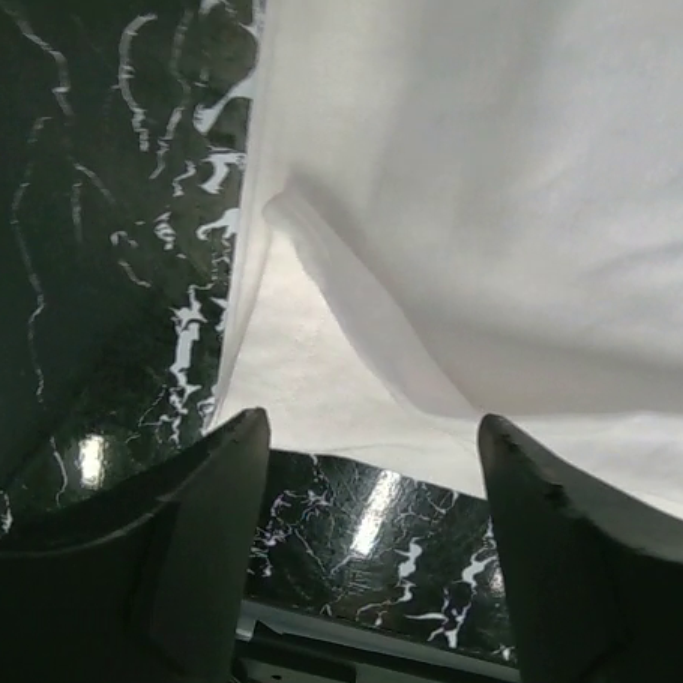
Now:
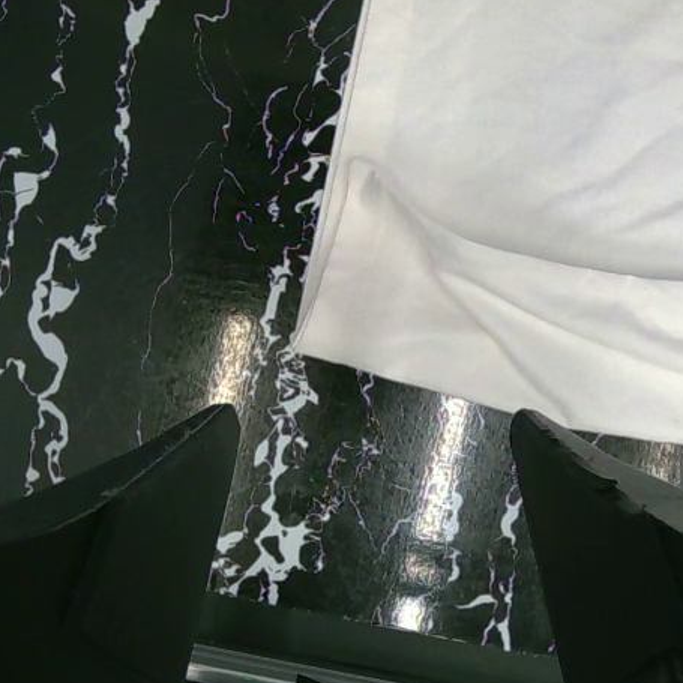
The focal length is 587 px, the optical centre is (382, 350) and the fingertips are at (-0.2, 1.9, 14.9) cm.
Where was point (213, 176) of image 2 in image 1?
[63, 175]
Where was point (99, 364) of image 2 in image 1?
out of view
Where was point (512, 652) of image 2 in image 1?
[457, 648]
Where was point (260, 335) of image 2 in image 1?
[173, 383]
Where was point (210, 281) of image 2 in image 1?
[96, 318]
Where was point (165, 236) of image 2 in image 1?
[18, 255]
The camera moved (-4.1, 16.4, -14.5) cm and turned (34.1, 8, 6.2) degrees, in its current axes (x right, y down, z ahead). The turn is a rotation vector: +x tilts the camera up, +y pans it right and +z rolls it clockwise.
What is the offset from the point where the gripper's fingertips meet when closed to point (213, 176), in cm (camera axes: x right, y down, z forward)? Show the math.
Same point in image 1: (63, 175)
Lens distortion: small
With the camera's turn undone = (63, 175) rotated by (-34.1, -8, -6.2) degrees = (-62, 581)
Parallax in y = 581 - 176 = 405 px
Pixels from centre = 581 - 350 = 231 px
Depth = (focal length · move down - pixels from centre · move ahead) / parallax = (587 · 16.4 - 231 · (-14.5)) / 405 = (9626.8 - (-3349.5)) / 405 = 12976.3 / 405 = 32.0 cm
Right of the camera = (x - centre x) · depth / focal length = (213 - 382) · 32.0 / 587 = -9.2 cm
Down from the camera = (y - centre y) · depth / focal length = (176 - 350) · 32.0 / 587 = -9.5 cm
Offset = (right, down, depth) - fingertips = (-9.2, -9.5, 32.0) - (-0.2, 1.9, 14.9) = (-9.0, -11.4, 17.1) cm
Is that point where the fingertips would close? no
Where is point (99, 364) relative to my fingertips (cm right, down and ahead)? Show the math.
Same point in image 1: out of view, so can't triangulate
Estimated depth ≈ 31.9 cm
Right of the camera = (x - centre x) · depth / focal length = (99 - 382) · 31.9 / 587 = -15.4 cm
Down from the camera = (y - centre y) · depth / focal length = (364 - 350) · 31.9 / 587 = 0.8 cm
Offset = (right, down, depth) - fingertips = (-15.4, 0.8, 31.9) - (-0.2, 1.9, 14.9) = (-15.2, -1.1, 17.0) cm
Is that point where the fingertips would close? no
